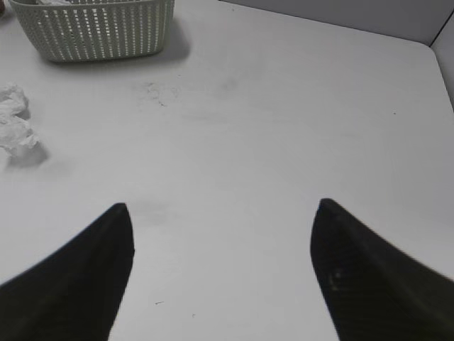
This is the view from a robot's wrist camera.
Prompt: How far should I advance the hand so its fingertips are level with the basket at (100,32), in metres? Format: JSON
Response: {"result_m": 0.378}

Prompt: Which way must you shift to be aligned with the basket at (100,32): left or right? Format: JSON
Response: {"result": "left"}

